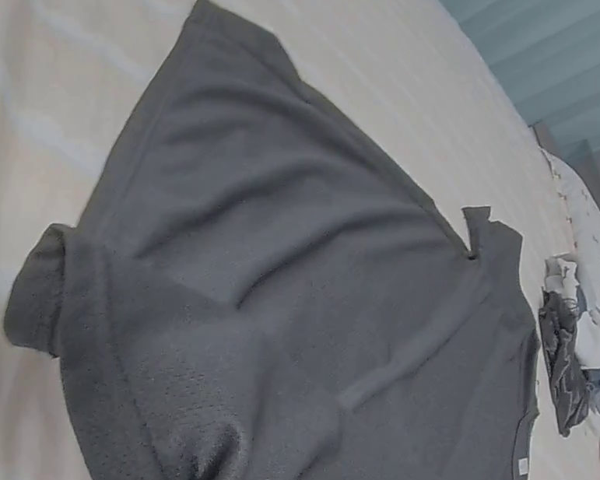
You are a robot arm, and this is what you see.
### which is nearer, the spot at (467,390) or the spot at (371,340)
spot at (371,340)

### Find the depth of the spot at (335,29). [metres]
0.470

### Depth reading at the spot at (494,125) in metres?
0.938

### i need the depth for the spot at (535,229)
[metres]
0.888

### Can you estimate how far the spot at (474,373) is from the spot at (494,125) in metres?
0.716

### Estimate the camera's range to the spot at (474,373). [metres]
0.400

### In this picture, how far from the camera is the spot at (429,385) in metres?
0.327

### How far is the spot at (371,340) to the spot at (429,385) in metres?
0.087

